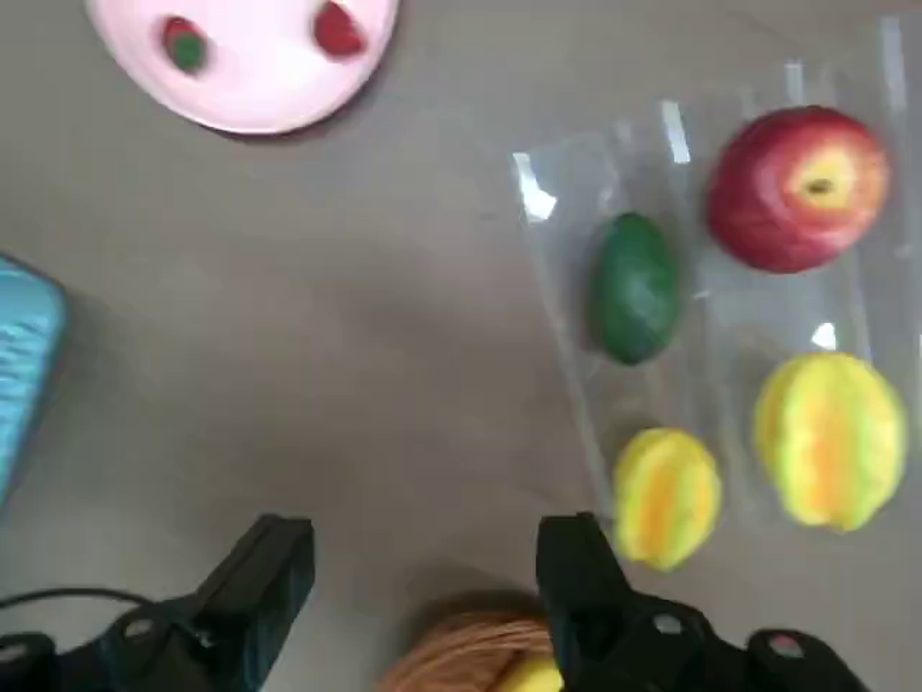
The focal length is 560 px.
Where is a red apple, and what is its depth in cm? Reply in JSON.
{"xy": [793, 188], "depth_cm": 25.7}
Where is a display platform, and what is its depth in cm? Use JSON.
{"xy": [692, 362], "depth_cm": 44.2}
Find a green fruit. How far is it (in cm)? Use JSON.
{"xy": [636, 286], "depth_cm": 34.4}
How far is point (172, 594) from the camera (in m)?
0.49
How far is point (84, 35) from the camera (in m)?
0.39
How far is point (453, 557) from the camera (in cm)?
48.5
